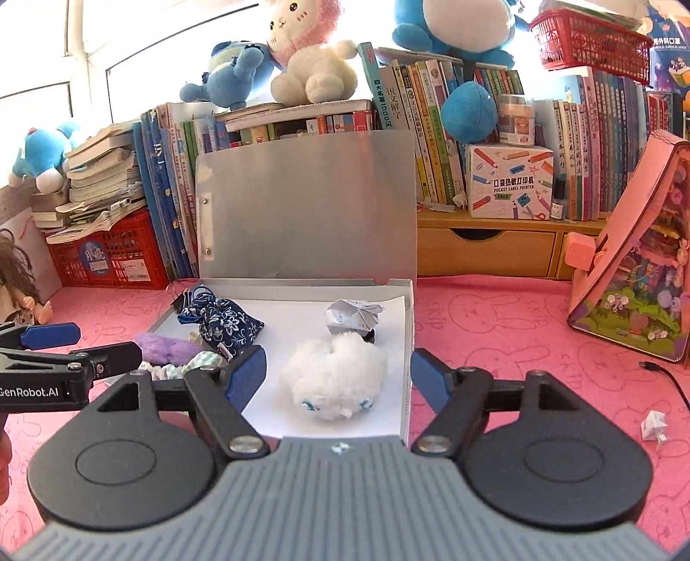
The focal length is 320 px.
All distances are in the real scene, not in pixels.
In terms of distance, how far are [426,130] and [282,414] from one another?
0.393 m

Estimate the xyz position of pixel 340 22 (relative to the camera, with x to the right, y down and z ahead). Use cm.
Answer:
(-0.2, -38.0, 37.5)

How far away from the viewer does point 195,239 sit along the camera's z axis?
0.476 metres

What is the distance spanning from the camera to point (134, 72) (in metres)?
0.555

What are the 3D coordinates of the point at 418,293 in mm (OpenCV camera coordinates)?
(101, 25, 412)

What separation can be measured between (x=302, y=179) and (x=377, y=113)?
133 millimetres

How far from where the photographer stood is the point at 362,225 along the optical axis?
39.4 centimetres

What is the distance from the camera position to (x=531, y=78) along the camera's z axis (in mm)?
385

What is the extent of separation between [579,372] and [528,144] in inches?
11.10

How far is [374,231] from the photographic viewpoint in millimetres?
391

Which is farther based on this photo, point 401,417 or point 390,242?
point 390,242

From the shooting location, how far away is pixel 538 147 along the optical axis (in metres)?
0.340

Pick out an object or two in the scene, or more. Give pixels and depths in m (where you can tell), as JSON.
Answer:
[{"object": "white plush", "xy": [334, 382], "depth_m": 0.243}, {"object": "black cable", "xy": [651, 366]}, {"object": "pouch", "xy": [227, 324], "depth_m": 0.315}, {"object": "doll", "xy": [17, 294]}, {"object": "small folded paper", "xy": [653, 425]}, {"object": "pink toy house", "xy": [634, 268]}]

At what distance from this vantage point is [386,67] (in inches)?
14.62

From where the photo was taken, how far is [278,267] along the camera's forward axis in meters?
0.431

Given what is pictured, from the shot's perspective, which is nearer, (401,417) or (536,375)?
(536,375)

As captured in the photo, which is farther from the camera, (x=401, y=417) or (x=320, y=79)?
(x=320, y=79)

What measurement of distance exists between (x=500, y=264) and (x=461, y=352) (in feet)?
0.524
